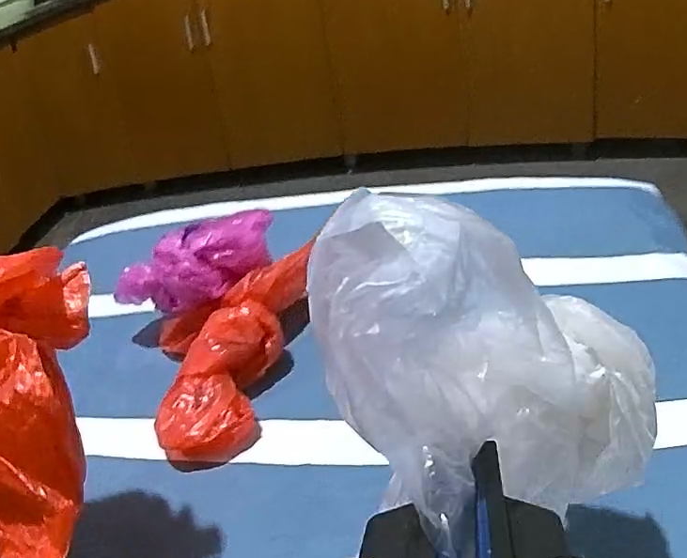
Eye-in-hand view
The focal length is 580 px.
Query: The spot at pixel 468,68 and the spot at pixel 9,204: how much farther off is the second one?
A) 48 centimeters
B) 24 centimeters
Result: B) 24 centimeters
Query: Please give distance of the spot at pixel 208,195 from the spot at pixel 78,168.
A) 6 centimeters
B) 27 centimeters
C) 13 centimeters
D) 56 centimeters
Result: D) 56 centimeters
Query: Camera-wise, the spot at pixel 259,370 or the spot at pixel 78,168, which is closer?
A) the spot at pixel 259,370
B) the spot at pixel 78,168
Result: A) the spot at pixel 259,370
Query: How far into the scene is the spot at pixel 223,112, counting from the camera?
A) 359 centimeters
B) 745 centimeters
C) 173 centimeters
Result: C) 173 centimeters
